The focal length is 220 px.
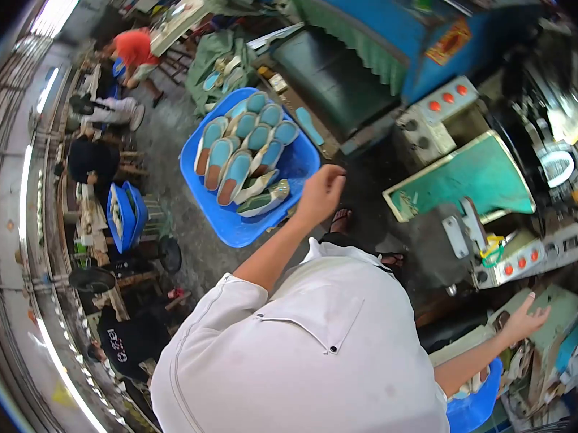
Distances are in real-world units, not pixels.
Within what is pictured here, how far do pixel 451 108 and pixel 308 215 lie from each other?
56.9cm

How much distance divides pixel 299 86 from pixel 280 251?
31.04 inches

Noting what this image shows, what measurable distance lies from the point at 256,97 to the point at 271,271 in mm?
663

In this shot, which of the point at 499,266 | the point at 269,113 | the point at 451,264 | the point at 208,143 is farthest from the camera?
the point at 208,143

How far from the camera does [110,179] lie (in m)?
1.697

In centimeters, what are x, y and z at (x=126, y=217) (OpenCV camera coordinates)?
(-144.1, 0.4, 156.8)

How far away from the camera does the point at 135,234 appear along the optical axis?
164.3cm

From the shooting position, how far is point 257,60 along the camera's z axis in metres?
0.916

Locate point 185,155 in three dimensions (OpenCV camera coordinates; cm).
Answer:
(-49.9, -29.4, 95.2)

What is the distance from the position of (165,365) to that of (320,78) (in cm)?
98.7

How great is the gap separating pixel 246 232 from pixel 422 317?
47.83 inches

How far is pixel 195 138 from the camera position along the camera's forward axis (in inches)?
36.56

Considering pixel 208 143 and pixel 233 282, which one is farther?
pixel 208 143

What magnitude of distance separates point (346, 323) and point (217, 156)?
31.94 inches

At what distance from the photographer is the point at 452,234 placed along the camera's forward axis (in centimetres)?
36.2

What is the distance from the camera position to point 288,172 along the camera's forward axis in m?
0.925

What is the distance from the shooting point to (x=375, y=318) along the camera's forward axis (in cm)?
27.0

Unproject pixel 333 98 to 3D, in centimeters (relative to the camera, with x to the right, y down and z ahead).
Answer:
(17.0, -46.4, 77.1)

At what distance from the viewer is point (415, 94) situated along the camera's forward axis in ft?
1.829

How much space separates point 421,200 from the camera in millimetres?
680

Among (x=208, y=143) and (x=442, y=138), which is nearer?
(x=442, y=138)

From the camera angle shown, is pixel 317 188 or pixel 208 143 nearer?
pixel 317 188

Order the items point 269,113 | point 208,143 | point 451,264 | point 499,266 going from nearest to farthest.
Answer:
point 451,264
point 499,266
point 269,113
point 208,143
